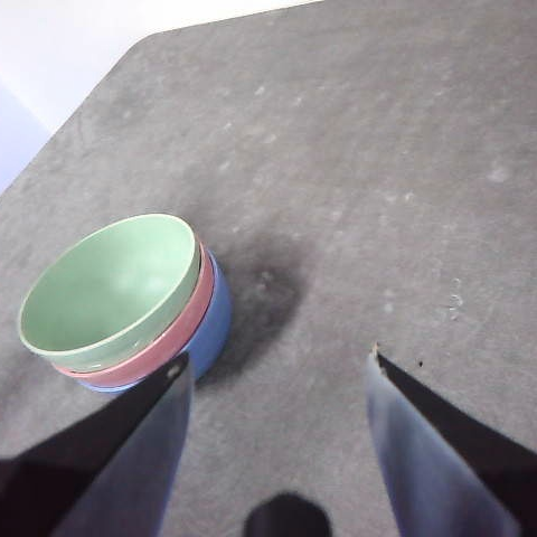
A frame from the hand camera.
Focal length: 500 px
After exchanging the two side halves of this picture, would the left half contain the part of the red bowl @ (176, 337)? no
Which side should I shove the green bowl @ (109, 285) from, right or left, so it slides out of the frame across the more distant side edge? left
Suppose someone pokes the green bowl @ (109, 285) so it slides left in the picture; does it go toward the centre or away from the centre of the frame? away from the centre
